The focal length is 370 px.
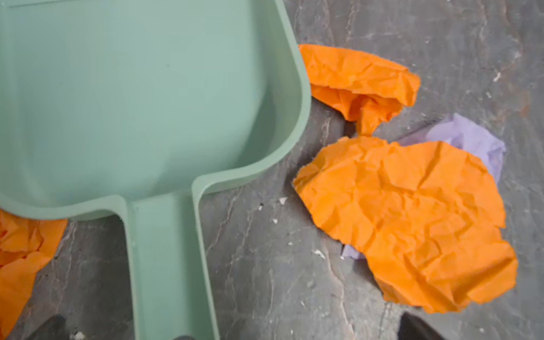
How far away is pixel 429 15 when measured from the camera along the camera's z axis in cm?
21.0

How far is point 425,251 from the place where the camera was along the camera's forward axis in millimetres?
179

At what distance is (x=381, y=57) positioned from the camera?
200 mm

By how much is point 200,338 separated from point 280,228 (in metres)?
0.061

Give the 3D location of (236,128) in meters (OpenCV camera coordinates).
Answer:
(-0.018, -0.019, 0.179)

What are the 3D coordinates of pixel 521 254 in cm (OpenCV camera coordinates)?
(11.7, 3.6, 19.2)

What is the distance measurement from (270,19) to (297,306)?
13.0 centimetres

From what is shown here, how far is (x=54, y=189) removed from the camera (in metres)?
0.159

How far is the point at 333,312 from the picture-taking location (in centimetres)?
17.2

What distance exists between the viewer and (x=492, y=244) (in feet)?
0.574

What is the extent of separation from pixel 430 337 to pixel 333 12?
0.161 m

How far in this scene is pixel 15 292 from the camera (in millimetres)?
143

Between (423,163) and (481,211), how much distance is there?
31mm

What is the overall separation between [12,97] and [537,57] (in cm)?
27.9

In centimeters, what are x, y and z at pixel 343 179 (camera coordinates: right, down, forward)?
(3.2, 0.3, 17.3)

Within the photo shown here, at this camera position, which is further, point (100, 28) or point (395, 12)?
point (395, 12)

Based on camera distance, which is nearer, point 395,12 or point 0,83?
point 0,83

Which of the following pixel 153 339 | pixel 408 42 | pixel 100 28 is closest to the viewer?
pixel 153 339

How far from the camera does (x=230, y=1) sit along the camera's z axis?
0.190m

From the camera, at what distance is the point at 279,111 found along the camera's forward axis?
0.593 ft

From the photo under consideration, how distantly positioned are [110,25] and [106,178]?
75 mm

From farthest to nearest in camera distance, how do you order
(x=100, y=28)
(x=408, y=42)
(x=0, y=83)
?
(x=408, y=42), (x=100, y=28), (x=0, y=83)

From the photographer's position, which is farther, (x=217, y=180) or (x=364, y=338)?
(x=364, y=338)
